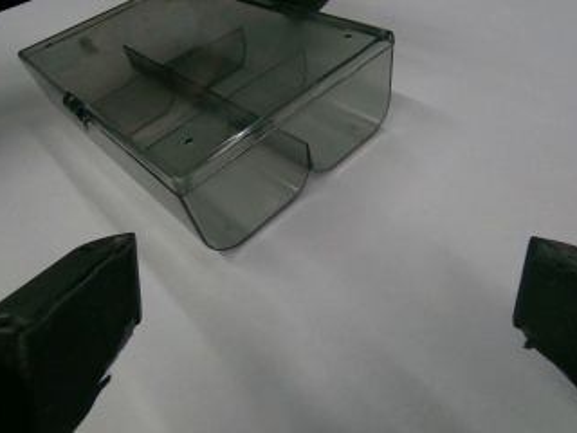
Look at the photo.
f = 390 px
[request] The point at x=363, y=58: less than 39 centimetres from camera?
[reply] yes
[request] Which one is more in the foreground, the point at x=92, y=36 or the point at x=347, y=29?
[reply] the point at x=347, y=29
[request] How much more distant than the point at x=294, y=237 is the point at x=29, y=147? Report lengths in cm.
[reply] 8 centimetres
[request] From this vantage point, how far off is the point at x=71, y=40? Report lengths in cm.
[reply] 23 centimetres
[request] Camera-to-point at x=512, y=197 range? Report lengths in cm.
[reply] 17 centimetres
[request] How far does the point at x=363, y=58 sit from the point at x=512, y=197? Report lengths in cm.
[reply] 9 centimetres
